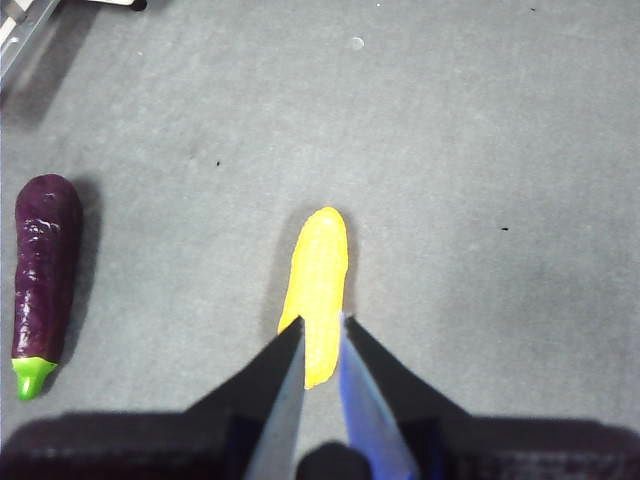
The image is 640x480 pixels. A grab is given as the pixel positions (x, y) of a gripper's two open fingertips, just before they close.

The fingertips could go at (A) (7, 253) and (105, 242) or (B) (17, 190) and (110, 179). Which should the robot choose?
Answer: A

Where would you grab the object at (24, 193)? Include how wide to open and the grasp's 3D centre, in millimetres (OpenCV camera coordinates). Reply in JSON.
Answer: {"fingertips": [[3, 307], [108, 265]], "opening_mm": 80, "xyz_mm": [-205, 36, 342]}

